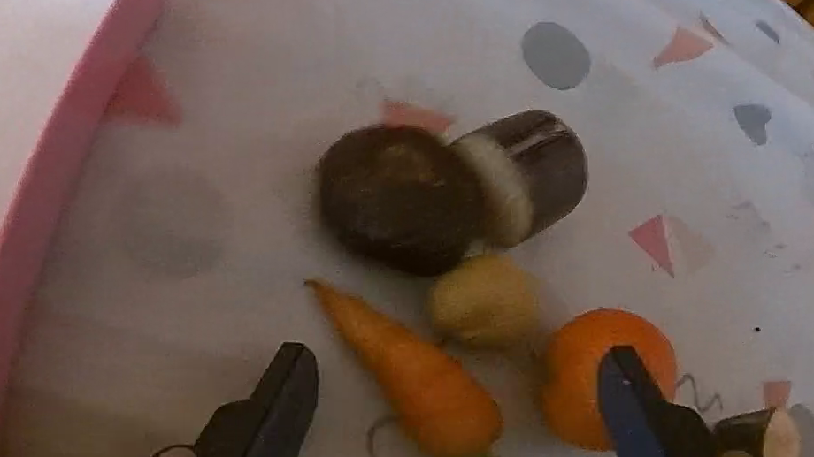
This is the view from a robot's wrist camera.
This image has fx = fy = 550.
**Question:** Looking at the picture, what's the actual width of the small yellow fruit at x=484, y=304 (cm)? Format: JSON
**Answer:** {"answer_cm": 2.7}

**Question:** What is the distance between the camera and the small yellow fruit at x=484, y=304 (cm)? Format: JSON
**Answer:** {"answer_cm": 13.0}

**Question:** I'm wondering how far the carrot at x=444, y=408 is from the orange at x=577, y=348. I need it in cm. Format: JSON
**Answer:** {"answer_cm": 4.0}

